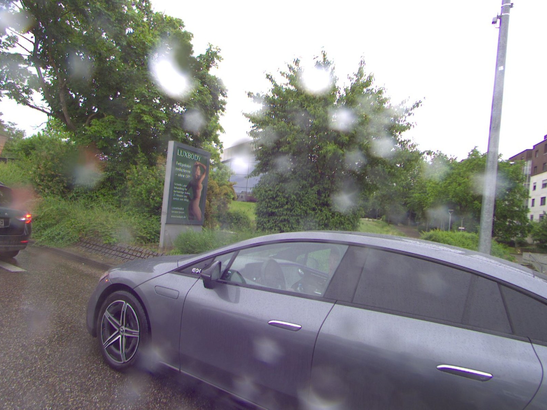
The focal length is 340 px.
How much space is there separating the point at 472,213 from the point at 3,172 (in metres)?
47.2

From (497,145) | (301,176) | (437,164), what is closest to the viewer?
(497,145)

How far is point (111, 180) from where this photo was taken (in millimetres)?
10903

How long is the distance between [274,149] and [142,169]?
4659 millimetres

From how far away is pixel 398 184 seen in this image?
7398mm

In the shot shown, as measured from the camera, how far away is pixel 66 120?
12.3 meters

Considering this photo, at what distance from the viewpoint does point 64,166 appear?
11160 mm

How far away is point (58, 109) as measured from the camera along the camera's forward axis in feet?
39.1

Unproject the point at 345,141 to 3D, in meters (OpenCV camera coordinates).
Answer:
(1.36, -1.16, 6.57)

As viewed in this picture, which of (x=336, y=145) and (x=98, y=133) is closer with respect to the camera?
(x=336, y=145)

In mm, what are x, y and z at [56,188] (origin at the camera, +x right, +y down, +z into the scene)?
(-7295, -553, 11007)

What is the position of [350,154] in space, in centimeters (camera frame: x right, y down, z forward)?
(144, -91, 646)

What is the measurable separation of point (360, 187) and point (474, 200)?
1468 inches

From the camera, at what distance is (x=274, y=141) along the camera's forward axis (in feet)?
25.3

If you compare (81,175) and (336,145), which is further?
(81,175)

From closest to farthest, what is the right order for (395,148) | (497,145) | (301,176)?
(497,145) → (301,176) → (395,148)

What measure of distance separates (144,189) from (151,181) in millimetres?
309

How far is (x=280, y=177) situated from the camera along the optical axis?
25.0 feet

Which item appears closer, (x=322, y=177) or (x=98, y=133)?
(x=322, y=177)

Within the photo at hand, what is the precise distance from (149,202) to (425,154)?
718cm

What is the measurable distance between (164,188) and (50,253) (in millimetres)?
3373

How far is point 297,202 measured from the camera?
736 centimetres

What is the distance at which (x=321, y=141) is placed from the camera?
7652 millimetres
